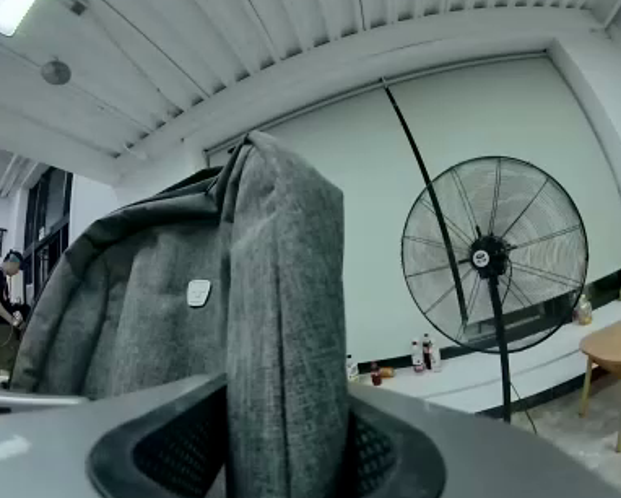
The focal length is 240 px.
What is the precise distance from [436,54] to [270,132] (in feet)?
5.067

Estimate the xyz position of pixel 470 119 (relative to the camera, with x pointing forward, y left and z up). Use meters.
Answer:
(1.642, -1.240, 0.971)

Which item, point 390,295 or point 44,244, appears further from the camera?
point 44,244

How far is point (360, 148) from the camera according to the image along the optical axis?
1828mm

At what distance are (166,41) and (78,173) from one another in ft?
5.407

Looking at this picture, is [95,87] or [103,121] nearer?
[95,87]

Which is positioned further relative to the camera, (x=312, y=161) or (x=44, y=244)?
(x=44, y=244)

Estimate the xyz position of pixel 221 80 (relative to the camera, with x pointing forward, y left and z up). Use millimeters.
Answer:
(1785, 708, 1456)

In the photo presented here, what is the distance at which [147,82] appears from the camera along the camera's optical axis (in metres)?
1.516

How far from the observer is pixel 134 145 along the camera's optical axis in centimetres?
210.0

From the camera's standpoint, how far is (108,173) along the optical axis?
6.947 ft

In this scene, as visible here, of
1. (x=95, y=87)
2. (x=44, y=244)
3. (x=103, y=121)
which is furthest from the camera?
(x=44, y=244)

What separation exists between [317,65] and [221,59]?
0.759 meters

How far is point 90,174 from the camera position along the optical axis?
6.360ft

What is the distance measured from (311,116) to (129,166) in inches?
78.10

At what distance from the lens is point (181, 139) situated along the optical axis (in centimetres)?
204.4

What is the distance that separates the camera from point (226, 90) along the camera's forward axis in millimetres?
1872

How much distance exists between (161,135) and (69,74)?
1.157m

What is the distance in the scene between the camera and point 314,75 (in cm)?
172.7

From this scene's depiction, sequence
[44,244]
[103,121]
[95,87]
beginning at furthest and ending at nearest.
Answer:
[44,244] > [103,121] > [95,87]

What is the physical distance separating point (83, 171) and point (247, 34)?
2105 millimetres

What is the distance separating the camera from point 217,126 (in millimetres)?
1958

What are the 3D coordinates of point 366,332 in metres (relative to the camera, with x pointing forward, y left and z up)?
(1.640, -0.393, -0.568)
